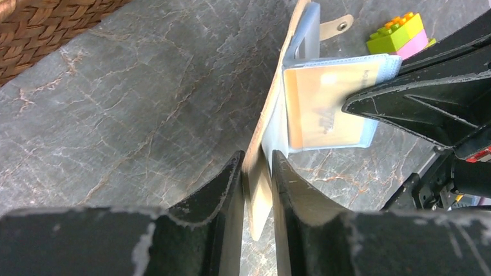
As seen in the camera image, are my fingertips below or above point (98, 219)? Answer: above
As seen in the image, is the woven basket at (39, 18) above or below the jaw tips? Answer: above
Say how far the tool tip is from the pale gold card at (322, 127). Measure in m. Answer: 0.067
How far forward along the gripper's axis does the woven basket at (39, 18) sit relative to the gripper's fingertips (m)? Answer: 0.032
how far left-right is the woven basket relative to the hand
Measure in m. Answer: left by 0.095
